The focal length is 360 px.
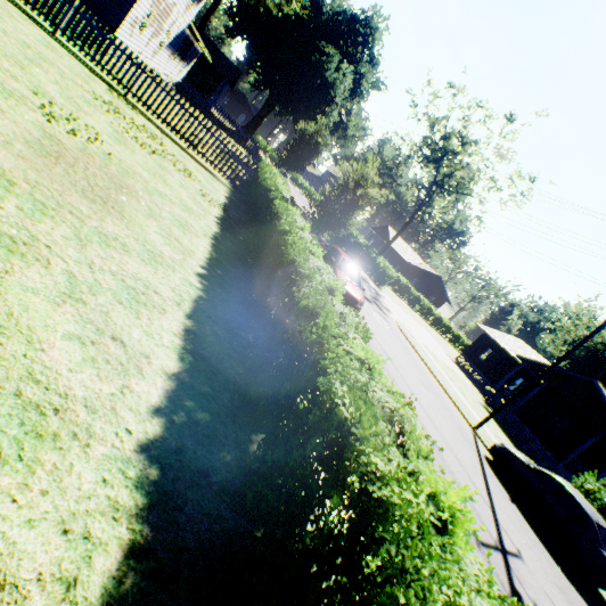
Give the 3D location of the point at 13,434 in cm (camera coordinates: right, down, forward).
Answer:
(-217, 98, 283)

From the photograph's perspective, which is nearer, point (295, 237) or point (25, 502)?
point (25, 502)

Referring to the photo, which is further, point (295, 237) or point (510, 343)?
point (510, 343)

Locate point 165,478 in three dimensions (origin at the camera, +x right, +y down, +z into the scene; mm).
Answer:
(-1268, 1627, 3486)

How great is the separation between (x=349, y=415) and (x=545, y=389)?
1429 inches

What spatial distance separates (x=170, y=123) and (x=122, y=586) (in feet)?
58.0

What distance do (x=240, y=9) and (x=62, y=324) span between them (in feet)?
200

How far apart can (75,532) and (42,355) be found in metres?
1.62

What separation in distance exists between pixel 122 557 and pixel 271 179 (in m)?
15.5

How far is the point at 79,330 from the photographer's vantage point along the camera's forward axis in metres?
4.04

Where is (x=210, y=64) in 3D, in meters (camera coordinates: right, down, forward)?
(-10.29, -26.64, 39.90)

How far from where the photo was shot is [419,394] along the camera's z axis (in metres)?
14.0

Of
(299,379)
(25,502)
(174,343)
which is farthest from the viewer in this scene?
(174,343)

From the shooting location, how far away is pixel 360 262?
42.2 meters

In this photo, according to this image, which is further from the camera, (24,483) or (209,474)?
(209,474)

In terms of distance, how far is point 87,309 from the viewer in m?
4.37

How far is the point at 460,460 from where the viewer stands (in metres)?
11.3

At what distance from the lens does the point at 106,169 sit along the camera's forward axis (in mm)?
7985

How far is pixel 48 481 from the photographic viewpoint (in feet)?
9.11

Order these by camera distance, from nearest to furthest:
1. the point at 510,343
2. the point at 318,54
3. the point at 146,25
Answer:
the point at 146,25, the point at 510,343, the point at 318,54

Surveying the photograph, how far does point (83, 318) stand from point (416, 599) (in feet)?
13.3

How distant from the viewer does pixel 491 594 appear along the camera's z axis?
253 centimetres

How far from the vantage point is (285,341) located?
562cm
